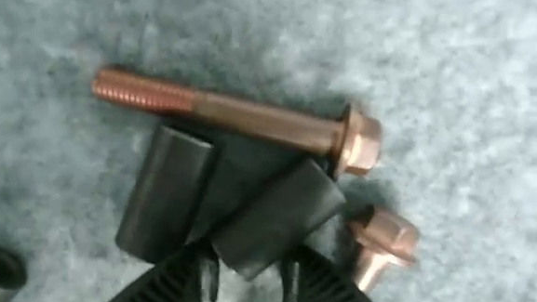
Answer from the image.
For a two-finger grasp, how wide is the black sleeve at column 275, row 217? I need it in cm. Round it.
2 centimeters
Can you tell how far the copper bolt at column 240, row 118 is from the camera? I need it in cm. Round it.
The copper bolt at column 240, row 118 sits about 12 centimeters away.
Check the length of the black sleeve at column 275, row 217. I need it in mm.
Roughly 38 millimeters.
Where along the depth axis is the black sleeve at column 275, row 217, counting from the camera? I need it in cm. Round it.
It's 12 centimeters away.
